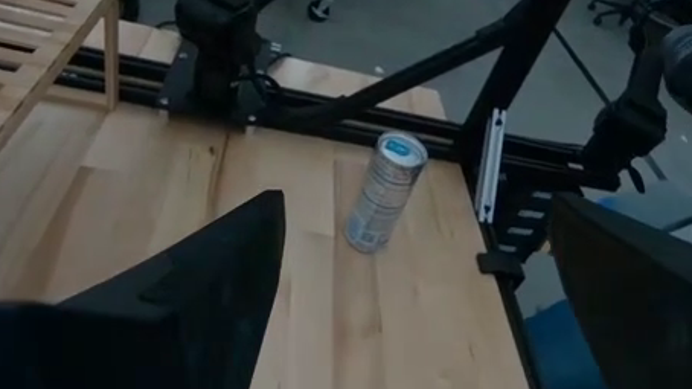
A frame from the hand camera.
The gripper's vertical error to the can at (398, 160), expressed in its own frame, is 14 centimetres down.
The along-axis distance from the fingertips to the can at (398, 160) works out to 35 centimetres.
